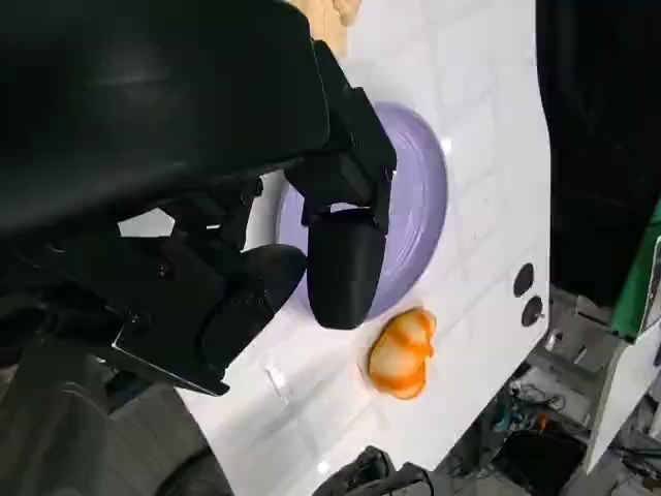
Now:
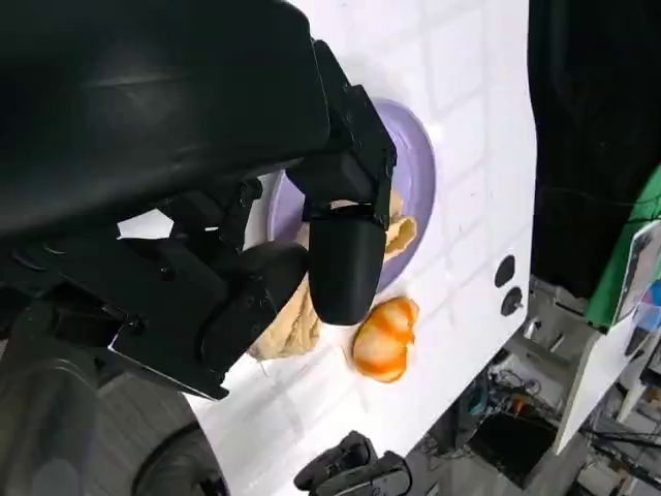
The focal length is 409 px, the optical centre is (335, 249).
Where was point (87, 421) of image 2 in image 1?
[96, 446]
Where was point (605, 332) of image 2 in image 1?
[632, 341]
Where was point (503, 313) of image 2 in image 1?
[524, 324]
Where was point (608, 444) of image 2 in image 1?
[641, 461]
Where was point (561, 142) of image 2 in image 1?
[574, 146]
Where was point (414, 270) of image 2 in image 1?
[430, 279]
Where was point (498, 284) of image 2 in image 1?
[517, 294]
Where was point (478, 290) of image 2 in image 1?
[497, 300]
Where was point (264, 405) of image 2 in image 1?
[278, 425]
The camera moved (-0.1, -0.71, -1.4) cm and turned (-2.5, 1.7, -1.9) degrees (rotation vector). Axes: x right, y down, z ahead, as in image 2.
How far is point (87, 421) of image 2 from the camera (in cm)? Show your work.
In image 1: (96, 446)
Lens distortion: small
With the camera's turn undone = (96, 446) rotated by (2.5, -1.7, 1.9) degrees = (78, 420)
Disparity in x = 78 - 87 = -9 px, too small to triangulate
Depth by eye: about 43.9 cm
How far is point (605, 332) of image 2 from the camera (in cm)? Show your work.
In image 1: (632, 341)
Lens distortion: small
With the camera's turn undone = (632, 341) rotated by (2.5, -1.7, 1.9) degrees = (608, 330)
Disparity in x = 608 - 605 = 3 px, too small to triangulate
Depth by eye: about 95.4 cm
